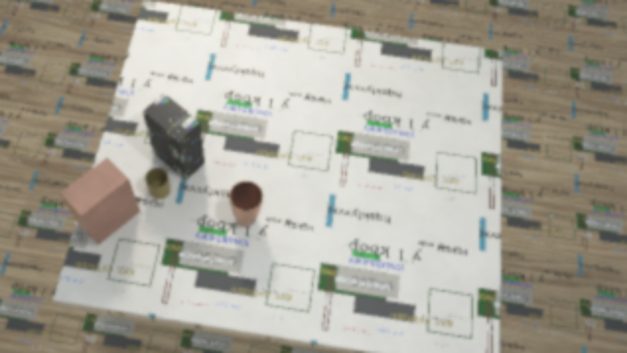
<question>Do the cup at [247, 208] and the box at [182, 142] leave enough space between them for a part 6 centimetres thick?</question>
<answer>Yes.</answer>
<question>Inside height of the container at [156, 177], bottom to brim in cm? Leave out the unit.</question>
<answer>4</answer>
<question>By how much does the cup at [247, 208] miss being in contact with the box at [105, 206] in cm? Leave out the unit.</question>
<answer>15</answer>
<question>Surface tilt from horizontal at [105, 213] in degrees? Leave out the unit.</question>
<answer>90</answer>
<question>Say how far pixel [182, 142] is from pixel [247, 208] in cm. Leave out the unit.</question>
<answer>17</answer>
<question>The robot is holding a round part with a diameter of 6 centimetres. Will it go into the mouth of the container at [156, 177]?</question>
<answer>No.</answer>
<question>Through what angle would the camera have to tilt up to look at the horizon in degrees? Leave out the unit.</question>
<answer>61</answer>
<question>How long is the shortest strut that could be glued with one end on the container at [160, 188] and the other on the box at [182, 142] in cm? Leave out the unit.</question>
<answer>2</answer>
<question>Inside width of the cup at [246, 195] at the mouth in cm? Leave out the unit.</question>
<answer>5</answer>
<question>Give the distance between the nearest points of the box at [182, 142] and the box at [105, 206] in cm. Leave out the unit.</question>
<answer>9</answer>
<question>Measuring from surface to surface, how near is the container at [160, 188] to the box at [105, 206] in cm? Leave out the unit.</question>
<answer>3</answer>
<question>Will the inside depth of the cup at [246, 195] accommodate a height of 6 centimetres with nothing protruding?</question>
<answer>Yes.</answer>
